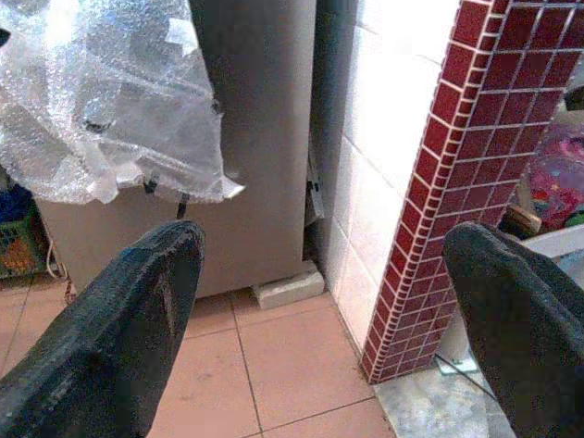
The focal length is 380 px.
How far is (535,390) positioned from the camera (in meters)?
0.068

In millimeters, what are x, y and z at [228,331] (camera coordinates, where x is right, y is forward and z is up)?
(-162, 962, -287)

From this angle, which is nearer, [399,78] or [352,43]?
[399,78]

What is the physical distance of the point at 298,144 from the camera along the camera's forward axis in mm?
776

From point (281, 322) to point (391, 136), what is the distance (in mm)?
576

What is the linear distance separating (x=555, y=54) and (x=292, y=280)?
0.754m

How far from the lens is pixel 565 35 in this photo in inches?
16.75

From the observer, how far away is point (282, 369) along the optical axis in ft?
2.914

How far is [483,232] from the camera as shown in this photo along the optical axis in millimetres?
88

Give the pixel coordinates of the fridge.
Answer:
[266, 133]

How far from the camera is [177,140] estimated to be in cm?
63.8

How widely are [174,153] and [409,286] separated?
1.528 ft

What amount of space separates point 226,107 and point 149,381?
657 millimetres

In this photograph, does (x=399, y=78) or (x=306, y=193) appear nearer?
(x=399, y=78)

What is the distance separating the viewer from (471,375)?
34.65 inches

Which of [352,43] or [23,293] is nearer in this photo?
[352,43]

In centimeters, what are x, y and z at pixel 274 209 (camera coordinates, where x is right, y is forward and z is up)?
(-4.0, 85.6, 2.1)

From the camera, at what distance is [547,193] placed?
0.732m
